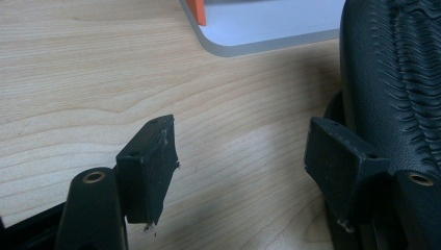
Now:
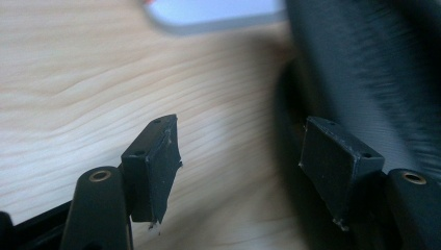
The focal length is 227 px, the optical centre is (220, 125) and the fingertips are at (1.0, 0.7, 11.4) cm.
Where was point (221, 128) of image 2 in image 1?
[269, 147]
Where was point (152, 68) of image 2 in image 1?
[204, 87]
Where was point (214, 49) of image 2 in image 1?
[264, 68]
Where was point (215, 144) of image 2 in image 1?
[264, 163]
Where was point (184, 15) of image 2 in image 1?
[234, 36]
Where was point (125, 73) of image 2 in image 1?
[180, 92]
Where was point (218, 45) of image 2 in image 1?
[268, 64]
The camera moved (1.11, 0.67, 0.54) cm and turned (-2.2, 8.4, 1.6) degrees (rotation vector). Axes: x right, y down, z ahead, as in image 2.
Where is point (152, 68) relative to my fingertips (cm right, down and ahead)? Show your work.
In image 1: (204, 87)
Lens distortion: small
Without the rotation = (204, 87) rotated by (2.2, -8.4, -1.6) degrees = (168, 78)
Disparity in x = 168 - 152 = 16 px
Pixels from centre = 168 - 220 = -52 px
Depth = (focal length · move right - pixels from centre · move ahead) / disparity = (227 · 1.11 - (-52) · 0.54) / 16 = (251.97 - (-28.08)) / 16 = 280.05 / 16 = 17.5 cm
Right of the camera = (x - centre x) · depth / focal length = (152 - 220) · 17.5 / 227 = -5.2 cm
Down from the camera = (y - centre y) · depth / focal length = (68 - 125) · 17.5 / 227 = -4.4 cm
From the fingertips = (right, down, depth) - fingertips = (-5.2, -4.4, 17.5) - (1.0, 0.7, 11.4) = (-6.2, -5.1, 6.1) cm
Between the fingers? no
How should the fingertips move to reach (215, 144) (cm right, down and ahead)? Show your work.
In image 1: (264, 163)
Lens distortion: small
Without the rotation = (264, 163) rotated by (2.2, -8.4, -1.6) degrees = (231, 153)
Disparity in x = 231 - 215 = 16 px
Pixels from centre = 231 - 220 = 11 px
Depth = (focal length · move right - pixels from centre · move ahead) / disparity = (227 · 1.11 - 11 · 0.54) / 16 = (251.97 - 5.94) / 16 = 246.03 / 16 = 15.4 cm
Right of the camera = (x - centre x) · depth / focal length = (215 - 220) · 15.4 / 227 = -0.3 cm
Down from the camera = (y - centre y) · depth / focal length = (144 - 125) · 15.4 / 227 = 1.3 cm
From the fingertips = (right, down, depth) - fingertips = (-0.3, 1.3, 15.4) - (1.0, 0.7, 11.4) = (-1.3, 0.6, 4.0) cm
Between the fingers? no
